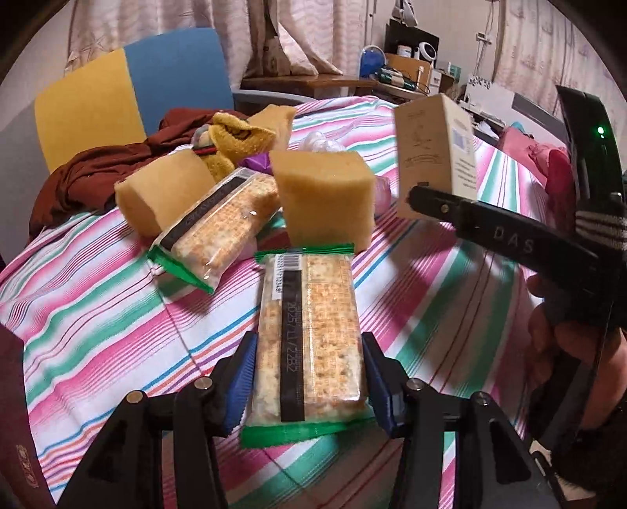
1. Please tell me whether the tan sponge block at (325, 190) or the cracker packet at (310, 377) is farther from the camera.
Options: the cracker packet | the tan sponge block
the tan sponge block
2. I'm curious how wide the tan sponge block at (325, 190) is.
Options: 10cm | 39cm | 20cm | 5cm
5cm
